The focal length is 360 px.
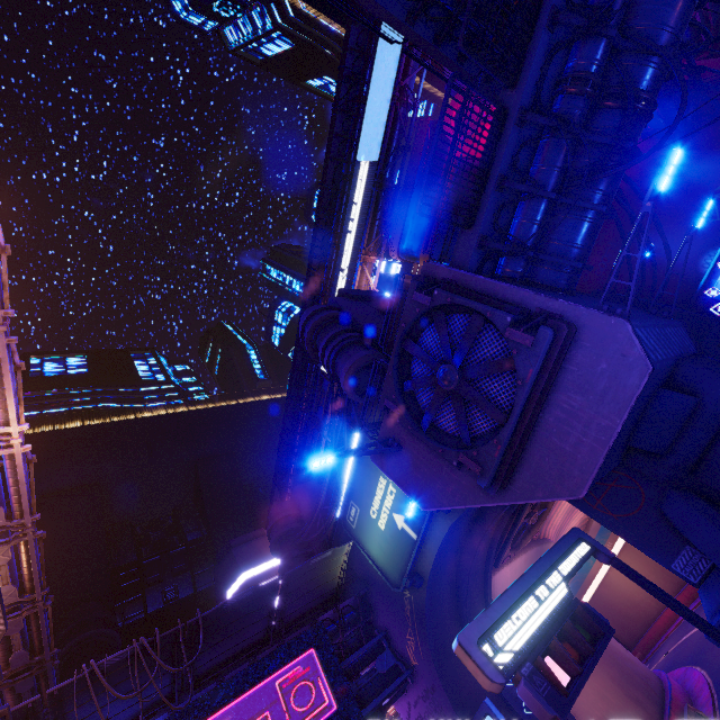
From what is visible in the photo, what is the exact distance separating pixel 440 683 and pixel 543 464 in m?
16.9

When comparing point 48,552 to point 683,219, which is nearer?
point 683,219

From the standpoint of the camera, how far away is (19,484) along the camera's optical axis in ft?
52.0

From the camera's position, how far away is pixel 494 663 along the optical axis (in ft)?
19.5

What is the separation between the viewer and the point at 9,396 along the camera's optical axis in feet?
47.2

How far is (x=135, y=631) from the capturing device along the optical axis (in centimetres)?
6297

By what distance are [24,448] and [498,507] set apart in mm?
21693

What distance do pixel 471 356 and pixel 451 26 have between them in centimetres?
1289

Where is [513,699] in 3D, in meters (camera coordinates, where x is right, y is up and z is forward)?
(7.82, -17.27, 18.33)

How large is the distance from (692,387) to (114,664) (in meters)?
19.9

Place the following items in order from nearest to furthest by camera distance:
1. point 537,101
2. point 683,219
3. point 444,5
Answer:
point 537,101 → point 444,5 → point 683,219

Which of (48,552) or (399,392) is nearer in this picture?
(399,392)

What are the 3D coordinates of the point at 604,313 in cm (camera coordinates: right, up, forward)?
(498, 95, 733)

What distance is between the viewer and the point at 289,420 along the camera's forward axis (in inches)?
2160

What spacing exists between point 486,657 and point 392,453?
6736 mm

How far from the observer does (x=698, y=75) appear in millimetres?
16938

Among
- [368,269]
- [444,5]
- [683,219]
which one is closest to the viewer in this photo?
[444,5]

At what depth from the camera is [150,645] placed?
44.2ft

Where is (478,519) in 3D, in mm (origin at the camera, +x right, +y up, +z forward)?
(6187, -8298, 18766)

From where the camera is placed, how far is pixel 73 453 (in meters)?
64.2

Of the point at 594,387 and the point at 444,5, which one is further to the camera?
the point at 444,5

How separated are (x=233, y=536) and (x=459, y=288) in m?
79.4

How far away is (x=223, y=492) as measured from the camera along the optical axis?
76.6 metres
